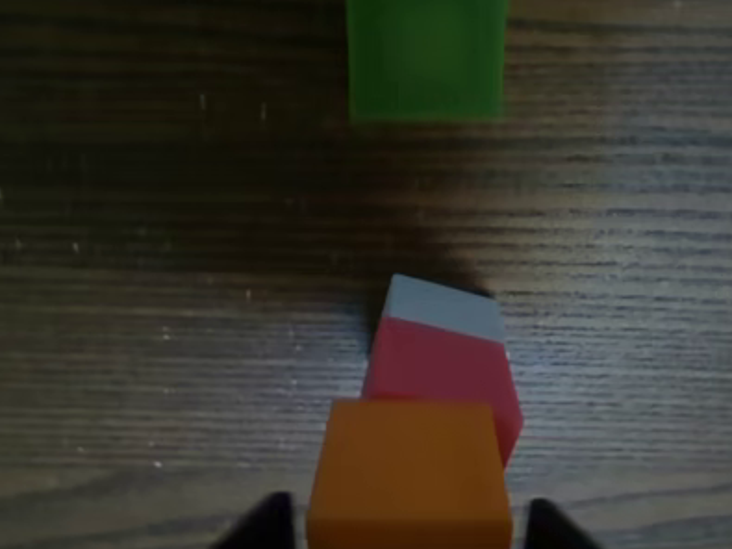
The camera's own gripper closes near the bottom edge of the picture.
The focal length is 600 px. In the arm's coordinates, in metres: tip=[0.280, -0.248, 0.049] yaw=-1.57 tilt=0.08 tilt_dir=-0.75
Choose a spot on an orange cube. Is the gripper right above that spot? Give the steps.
Orange cube: at (408, 512)
Going straight down, the gripper lands at: (403, 533)
Gap right in the image ~ 0.001 m
Gap up in the image ~ 0.017 m
Image right, in the arm's axes = (cos(yaw), sin(yaw)) = (cos(-1.57), sin(-1.57)) = (0.001, -1.000)
Image up, in the arm's axes = (-sin(yaw), cos(yaw)) = (1.000, 0.001)
Move = gap right * image right + gap up * image up = 0.001 * (0.001, -1.000) + 0.017 * (1.000, 0.001) = (0.017, -0.001) m
New position = tip + move = (0.280, -0.248) + (0.017, -0.001) = (0.297, -0.249) m
Length of the move = sqrt(0.017**2 + (-0.001)**2) = 0.017 m
Lined up (within 0.02 m)? 0.017 < 0.02, so yes
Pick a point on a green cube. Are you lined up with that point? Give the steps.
Green cube: at (425, 21)
Going straight down, the gripper lands at: (403, 533)
Gap right in the image ~ 0.004 m
Gap up in the image ~ 0.076 m
Image right, in the arm's axes = (cos(yaw), sin(yaw)) = (cos(-1.57), sin(-1.57)) = (0.001, -1.000)
Image up, in the arm's axes = (-sin(yaw), cos(yaw)) = (1.000, 0.001)
Move = gap right * image right + gap up * image up = 0.004 * (0.001, -1.000) + 0.076 * (1.000, 0.001) = (0.076, -0.004) m
New position = tip + move = (0.280, -0.248) + (0.076, -0.004) = (0.356, -0.252) m
Length of the move = sqrt(0.076**2 + (-0.004)**2) = 0.076 m
Lined up (within 0.02 m)? 0.076 >= 0.02, so no
